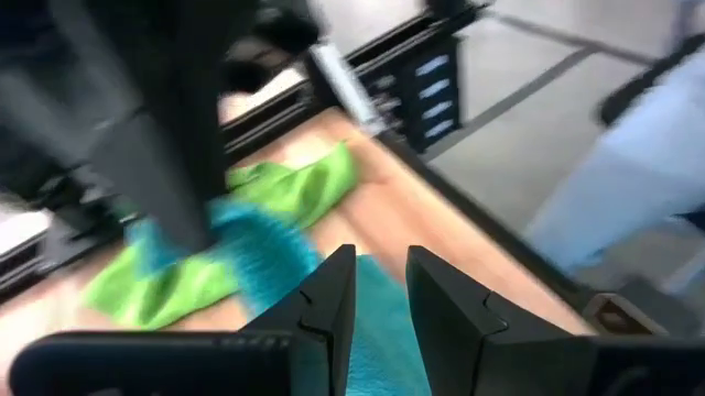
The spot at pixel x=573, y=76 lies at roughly one hundred sixty-one centimetres from the camera.
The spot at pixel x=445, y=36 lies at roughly fifty-one centimetres from the camera.
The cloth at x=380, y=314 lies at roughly twenty-eight centimetres from the camera.
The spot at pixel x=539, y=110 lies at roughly one hundred fifty-three centimetres from the camera.
